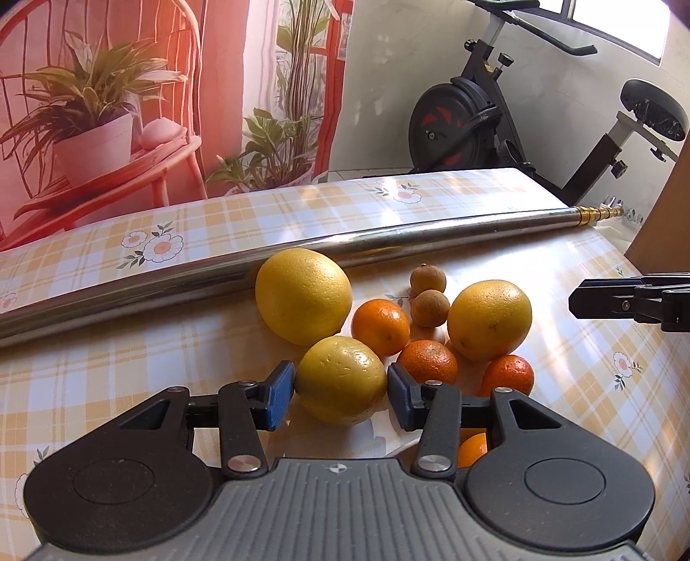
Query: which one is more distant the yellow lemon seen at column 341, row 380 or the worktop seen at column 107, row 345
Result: The worktop is more distant.
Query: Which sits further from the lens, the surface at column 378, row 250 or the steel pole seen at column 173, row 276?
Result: The farther one is the surface at column 378, row 250.
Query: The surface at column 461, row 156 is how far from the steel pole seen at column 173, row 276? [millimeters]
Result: Looks like 1156 mm.
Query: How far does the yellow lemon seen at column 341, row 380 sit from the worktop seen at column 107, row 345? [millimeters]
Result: Somewhere around 168 mm.
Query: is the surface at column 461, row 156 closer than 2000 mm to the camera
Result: yes
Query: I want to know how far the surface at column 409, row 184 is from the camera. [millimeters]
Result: Approximately 391 mm.
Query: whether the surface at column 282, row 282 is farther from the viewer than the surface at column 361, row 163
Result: no
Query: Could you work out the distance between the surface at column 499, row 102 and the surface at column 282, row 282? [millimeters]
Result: The distance is about 1092 mm.
